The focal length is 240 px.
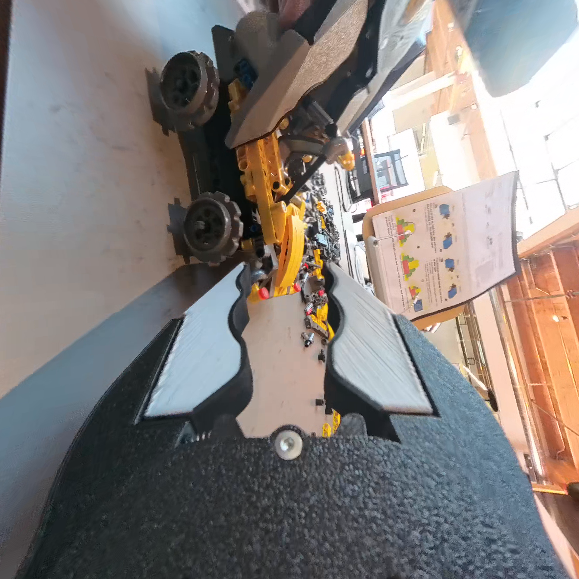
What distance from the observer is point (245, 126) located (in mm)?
143

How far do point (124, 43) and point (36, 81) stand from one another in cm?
6.8

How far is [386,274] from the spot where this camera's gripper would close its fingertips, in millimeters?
489

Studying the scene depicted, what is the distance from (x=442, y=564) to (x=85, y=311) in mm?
131

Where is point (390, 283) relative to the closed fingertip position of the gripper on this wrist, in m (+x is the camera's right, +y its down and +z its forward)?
(0.246, -0.002, 0.437)

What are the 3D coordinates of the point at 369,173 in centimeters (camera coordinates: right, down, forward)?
(68.0, -98.2, 206.3)

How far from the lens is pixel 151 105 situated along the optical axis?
0.148 m

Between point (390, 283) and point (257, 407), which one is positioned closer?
point (257, 407)

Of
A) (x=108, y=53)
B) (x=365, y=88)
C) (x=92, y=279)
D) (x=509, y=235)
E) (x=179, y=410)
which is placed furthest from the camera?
(x=509, y=235)

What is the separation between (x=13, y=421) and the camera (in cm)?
7.9

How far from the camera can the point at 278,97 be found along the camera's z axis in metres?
0.137

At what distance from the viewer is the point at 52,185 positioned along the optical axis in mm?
98

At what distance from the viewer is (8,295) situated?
0.082 meters

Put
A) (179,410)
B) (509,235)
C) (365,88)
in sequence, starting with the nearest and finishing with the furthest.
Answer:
(179,410), (365,88), (509,235)

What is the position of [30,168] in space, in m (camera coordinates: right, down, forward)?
(-0.099, -0.046, 0.093)

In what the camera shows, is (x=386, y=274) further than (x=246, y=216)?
Yes

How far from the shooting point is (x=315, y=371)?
1.038 feet

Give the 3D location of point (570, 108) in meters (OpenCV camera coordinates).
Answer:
(5.140, -3.314, 4.445)

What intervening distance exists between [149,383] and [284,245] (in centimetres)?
11.7

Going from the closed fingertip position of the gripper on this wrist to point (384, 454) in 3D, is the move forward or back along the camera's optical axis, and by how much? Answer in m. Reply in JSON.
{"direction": "back", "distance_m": 0.103}

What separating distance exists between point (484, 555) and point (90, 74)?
210mm

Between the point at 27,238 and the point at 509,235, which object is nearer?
the point at 27,238

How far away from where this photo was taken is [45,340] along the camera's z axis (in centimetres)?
8.9

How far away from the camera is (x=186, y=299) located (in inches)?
5.88

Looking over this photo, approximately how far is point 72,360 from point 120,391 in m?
0.048

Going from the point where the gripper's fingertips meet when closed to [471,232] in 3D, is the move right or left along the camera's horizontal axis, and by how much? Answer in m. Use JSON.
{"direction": "right", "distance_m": 0.454}

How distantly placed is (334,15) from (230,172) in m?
0.096
